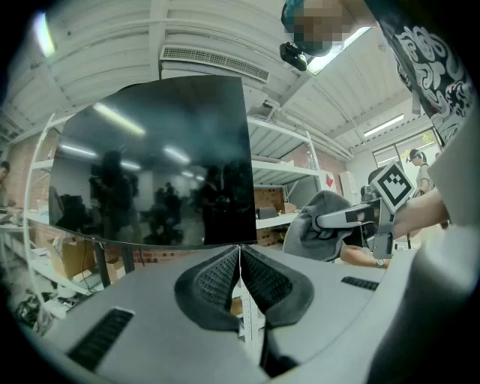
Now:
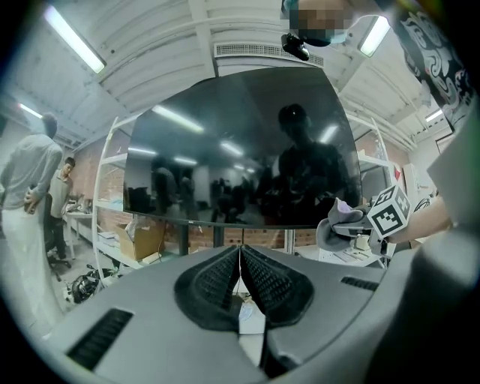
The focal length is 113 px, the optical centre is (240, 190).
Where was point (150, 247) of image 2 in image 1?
[80, 264]
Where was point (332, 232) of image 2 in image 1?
moved
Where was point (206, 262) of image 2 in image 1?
on the gripper
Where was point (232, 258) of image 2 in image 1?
on the gripper
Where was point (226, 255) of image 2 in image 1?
on the gripper
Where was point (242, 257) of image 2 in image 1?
on the gripper
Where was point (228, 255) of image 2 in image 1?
on the gripper
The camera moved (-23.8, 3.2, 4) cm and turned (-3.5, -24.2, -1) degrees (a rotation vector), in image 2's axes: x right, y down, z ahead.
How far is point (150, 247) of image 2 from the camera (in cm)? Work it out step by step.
In image 1: (80, 264)
Lens distortion: too large to triangulate
Estimated depth ~ 74.5 cm
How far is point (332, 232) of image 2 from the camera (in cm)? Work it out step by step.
In image 1: it moved, so can't triangulate
Estimated depth ~ 26.4 cm
